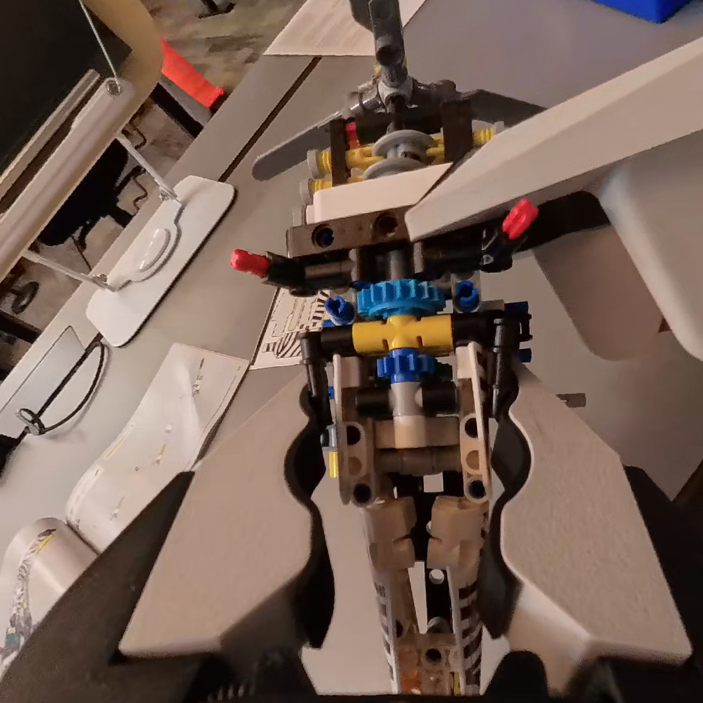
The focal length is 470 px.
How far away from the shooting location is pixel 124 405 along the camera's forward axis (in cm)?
49.1

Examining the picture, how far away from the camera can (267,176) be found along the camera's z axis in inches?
9.01

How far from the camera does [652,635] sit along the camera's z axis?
5.4cm

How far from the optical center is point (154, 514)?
0.083 metres

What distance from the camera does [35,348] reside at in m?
0.719

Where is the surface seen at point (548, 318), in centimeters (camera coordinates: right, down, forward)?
(11.3, -1.7, 25.7)

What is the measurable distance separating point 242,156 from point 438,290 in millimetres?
569

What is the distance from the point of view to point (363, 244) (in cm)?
11.5

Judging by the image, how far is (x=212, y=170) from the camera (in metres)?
0.654

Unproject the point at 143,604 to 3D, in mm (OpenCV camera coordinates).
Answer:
(-29, 37, 67)

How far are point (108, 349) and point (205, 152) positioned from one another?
30.0 cm

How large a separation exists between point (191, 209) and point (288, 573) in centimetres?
61.5

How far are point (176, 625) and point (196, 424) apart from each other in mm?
352

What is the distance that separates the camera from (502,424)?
10.4 centimetres

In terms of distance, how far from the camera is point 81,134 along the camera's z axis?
460 mm

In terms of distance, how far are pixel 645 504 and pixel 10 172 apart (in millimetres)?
531

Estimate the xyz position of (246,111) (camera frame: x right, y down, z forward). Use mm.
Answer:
(-128, -304, 684)
